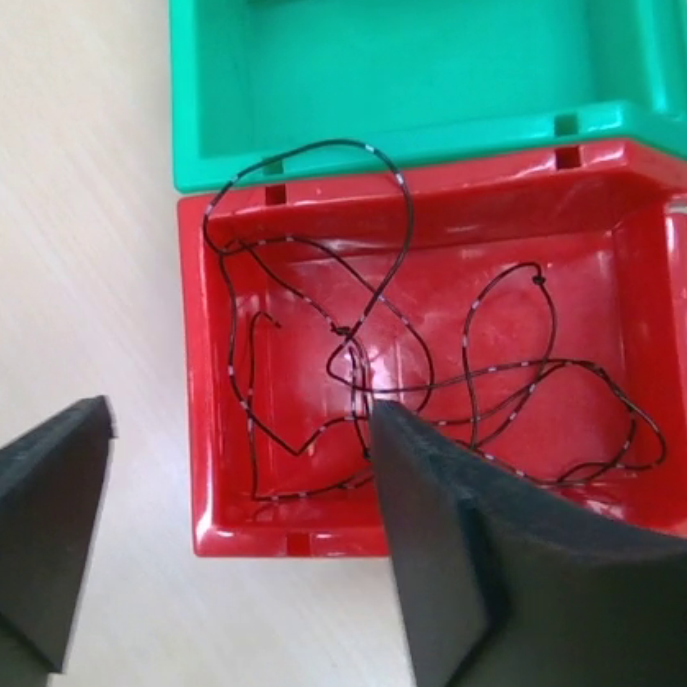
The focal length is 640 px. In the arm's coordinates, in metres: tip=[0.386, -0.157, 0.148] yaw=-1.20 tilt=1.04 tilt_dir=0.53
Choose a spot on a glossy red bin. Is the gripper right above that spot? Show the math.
Glossy red bin: pixel (614, 215)
Where the gripper would land: (330, 415)
Error right in the image ~ 0.109 m
Error up in the image ~ 0.071 m
Image right, in the arm's axes = (cos(yaw), sin(yaw)) = (cos(-1.20), sin(-1.20)) = (0.362, -0.932)
Image up, in the arm's axes = (-sin(yaw), cos(yaw)) = (0.932, 0.362)
Move = error right * image right + error up * image up = 0.109 * (0.362, -0.932) + 0.071 * (0.932, 0.362) = (0.106, -0.076) m
Target = tip + move = (0.386, -0.157) + (0.106, -0.076) = (0.492, -0.233) m
Distance to move = sqrt(0.106**2 + (-0.076)**2) = 0.130 m
Lined up (within 0.02 m)? 0.130 >= 0.02, so no
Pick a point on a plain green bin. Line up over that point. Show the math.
Plain green bin: pixel (428, 48)
Where the gripper would land: (330, 415)
Error right in the image ~ 0.047 m
Error up in the image ~ 0.157 m
Image right, in the arm's axes = (cos(yaw), sin(yaw)) = (cos(-1.20), sin(-1.20)) = (0.362, -0.932)
Image up, in the arm's axes = (-sin(yaw), cos(yaw)) = (0.932, 0.362)
Move = error right * image right + error up * image up = 0.047 * (0.362, -0.932) + 0.157 * (0.932, 0.362) = (0.163, 0.013) m
Target = tip + move = (0.386, -0.157) + (0.163, 0.013) = (0.549, -0.144) m
Distance to move = sqrt(0.163**2 + 0.013**2) = 0.164 m
Lined up before the move (within 0.02 m)? 0.164 >= 0.02, so no
